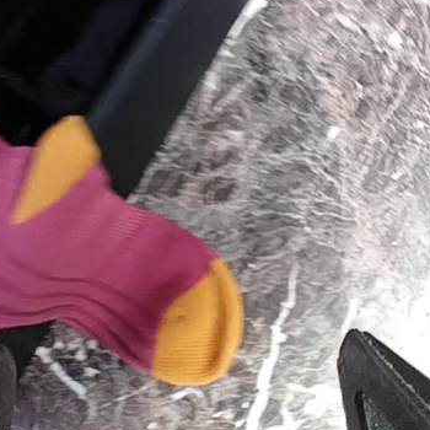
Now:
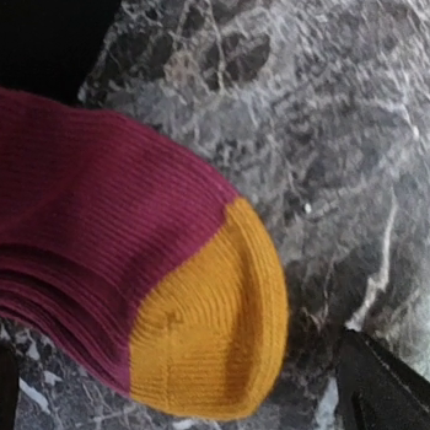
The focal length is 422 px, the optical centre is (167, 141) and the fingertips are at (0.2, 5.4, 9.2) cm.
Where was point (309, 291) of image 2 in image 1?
[251, 308]
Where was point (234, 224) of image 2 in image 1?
[215, 271]
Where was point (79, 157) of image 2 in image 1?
[130, 234]
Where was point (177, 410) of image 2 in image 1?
[178, 378]
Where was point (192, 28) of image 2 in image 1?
[197, 171]
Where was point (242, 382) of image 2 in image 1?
[218, 354]
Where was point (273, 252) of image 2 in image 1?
[235, 286]
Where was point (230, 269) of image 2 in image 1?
[212, 294]
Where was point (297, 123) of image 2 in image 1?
[248, 223]
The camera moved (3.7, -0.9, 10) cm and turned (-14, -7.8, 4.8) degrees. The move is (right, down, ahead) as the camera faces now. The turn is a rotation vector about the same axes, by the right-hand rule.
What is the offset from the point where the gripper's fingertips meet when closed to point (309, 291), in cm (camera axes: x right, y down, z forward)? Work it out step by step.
Match in image 1: (251, 308)
Lens distortion: too large to triangulate
Estimated depth ≈ 9.9 cm
Right of the camera ≈ 3.6 cm
Down from the camera ≈ 3.8 cm
Offset = (right, down, depth) − fingertips = (3.6, 3.8, 9.9) − (0.2, 5.4, 9.2) = (3.4, -1.6, 0.7) cm
Between the fingers? maybe
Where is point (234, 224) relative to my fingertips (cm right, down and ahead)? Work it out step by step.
Match in image 1: (215, 271)
Lens distortion: too large to triangulate
Estimated depth ≈ 9.7 cm
Right of the camera = (x − centre x) × depth / focal length = (234 − 167) × 9.7 / 422 = 1.5 cm
Down from the camera = (y − centre y) × depth / focal length = (224 − 141) × 9.7 / 422 = 1.9 cm
Offset = (right, down, depth) − fingertips = (1.5, 1.9, 9.7) − (0.2, 5.4, 9.2) = (1.3, -3.5, 0.5) cm
Between the fingers? no
